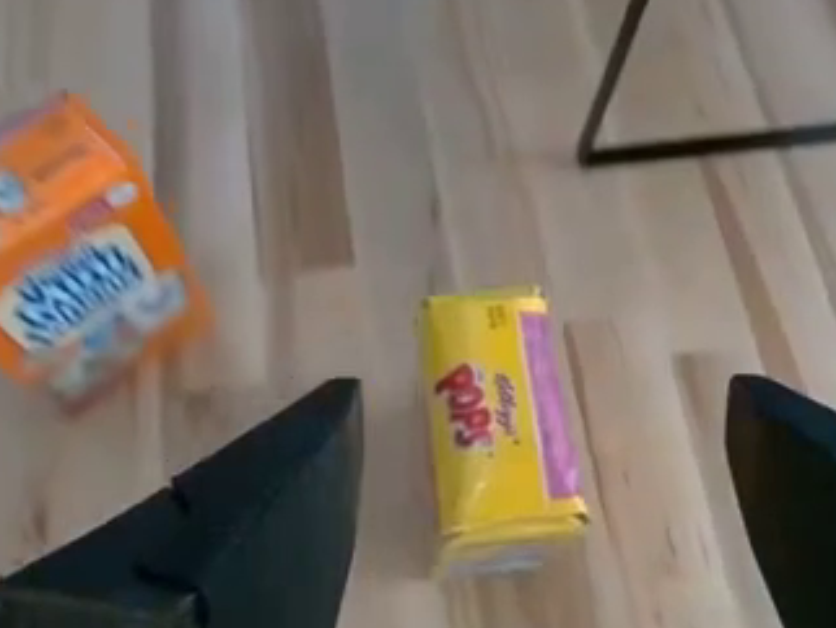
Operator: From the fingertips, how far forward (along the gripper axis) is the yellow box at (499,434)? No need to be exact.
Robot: Approximately 11 cm.
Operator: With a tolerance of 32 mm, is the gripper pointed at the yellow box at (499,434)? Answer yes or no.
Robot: No.
